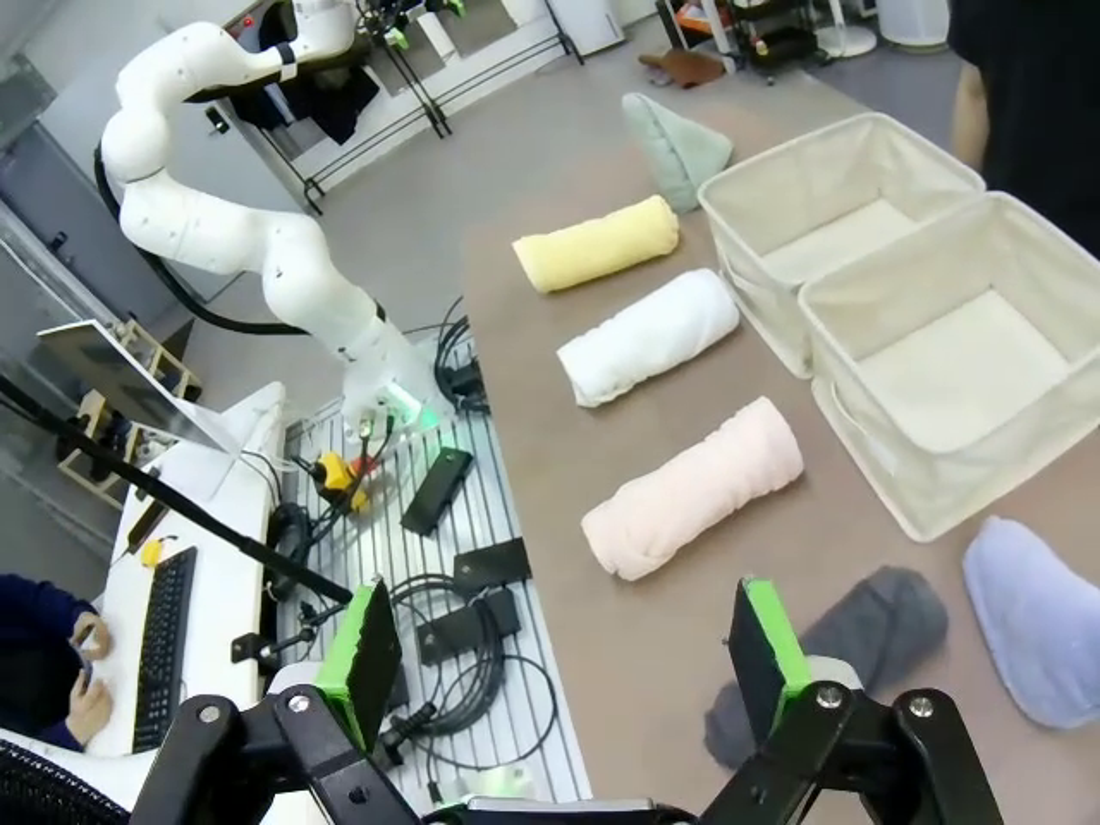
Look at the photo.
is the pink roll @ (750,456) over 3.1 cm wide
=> yep
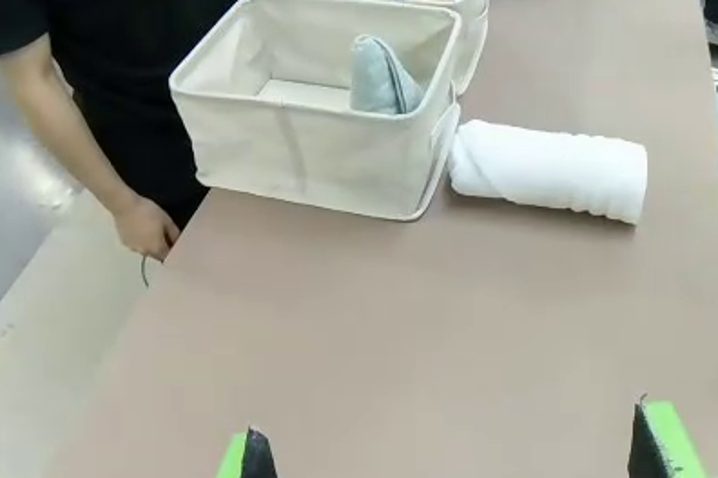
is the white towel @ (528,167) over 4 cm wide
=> yep
